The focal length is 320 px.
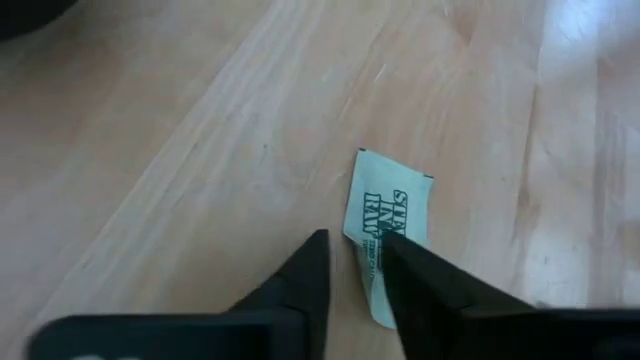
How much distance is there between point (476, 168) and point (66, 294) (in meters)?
0.146

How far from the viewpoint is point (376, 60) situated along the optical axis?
13.6cm

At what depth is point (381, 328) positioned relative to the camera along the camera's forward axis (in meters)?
0.104

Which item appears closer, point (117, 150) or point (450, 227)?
point (117, 150)

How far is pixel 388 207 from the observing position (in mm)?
115

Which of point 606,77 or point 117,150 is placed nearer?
point 117,150

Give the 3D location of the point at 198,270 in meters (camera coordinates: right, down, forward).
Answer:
(-0.035, 0.024, 0.090)

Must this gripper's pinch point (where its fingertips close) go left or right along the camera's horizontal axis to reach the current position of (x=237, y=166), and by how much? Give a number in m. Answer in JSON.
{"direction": "left", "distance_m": 0.037}

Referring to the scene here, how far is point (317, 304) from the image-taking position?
6.9cm

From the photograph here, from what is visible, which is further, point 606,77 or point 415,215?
point 606,77

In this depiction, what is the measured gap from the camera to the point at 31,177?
8.3cm

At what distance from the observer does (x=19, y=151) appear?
0.274ft

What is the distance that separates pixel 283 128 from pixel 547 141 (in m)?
0.136

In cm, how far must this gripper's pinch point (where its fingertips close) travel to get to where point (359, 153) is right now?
3.1

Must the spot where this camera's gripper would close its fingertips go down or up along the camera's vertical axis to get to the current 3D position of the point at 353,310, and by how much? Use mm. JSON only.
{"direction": "down", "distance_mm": 21}

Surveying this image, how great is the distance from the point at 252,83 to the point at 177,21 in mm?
32

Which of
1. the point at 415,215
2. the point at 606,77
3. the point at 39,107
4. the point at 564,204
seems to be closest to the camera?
the point at 39,107

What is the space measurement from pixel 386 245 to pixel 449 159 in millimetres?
58

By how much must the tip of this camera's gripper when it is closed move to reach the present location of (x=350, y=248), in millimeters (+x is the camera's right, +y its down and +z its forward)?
(-1, 3, -1)

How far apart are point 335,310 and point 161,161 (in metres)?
0.069

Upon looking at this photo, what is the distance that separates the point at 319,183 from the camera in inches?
4.36

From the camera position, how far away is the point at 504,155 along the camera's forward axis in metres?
0.147

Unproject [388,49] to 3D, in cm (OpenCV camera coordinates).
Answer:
(2.9, -5.8, 14.0)

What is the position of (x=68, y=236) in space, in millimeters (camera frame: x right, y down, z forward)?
(-65, 14, 82)

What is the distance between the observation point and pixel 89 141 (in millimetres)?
90

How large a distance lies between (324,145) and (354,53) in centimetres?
4.5

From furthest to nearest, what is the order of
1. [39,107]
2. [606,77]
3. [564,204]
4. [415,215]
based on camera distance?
1. [606,77]
2. [564,204]
3. [415,215]
4. [39,107]
